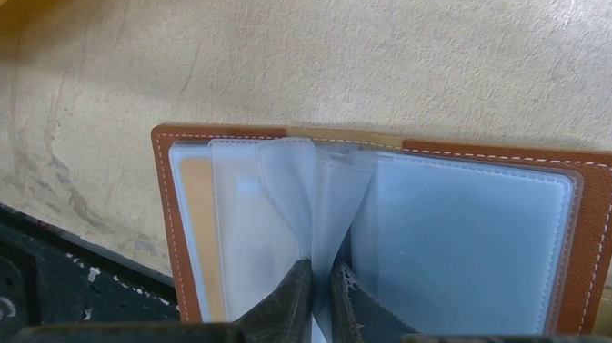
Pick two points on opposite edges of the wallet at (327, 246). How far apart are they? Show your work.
Physical size: about 15.8 cm
Opposite edges: (168, 239), (609, 259)
Size in pixels = sqrt((609 - 168)^2 + (259 - 239)^2) = 441 px
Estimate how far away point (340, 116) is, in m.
0.131
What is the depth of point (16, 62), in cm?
16.9
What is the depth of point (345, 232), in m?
0.132
